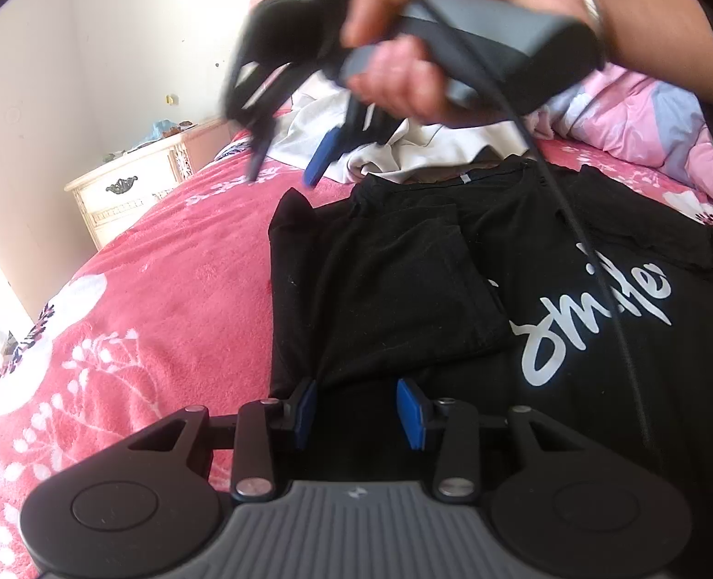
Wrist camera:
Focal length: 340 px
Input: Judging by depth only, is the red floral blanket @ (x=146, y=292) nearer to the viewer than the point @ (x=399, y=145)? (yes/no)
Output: yes
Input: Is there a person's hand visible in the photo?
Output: Yes, a hand is visible near the top of the photo.
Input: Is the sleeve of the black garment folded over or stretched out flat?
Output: Folded over
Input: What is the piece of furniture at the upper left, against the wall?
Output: It is a cream-coloured cabinet with a drawer and a dark handle.
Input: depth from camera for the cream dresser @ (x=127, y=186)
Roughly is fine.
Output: roughly 924 millimetres
